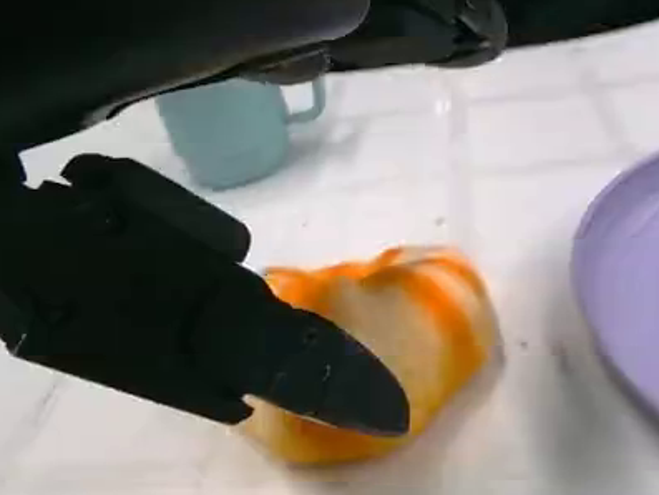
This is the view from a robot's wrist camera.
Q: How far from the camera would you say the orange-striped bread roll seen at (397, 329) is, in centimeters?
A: about 21.0 cm
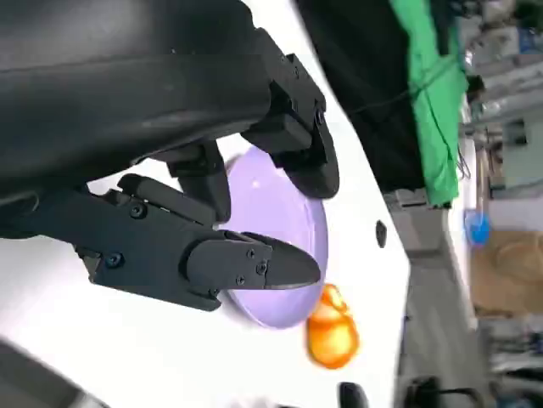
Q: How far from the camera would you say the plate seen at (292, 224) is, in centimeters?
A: about 40.8 cm
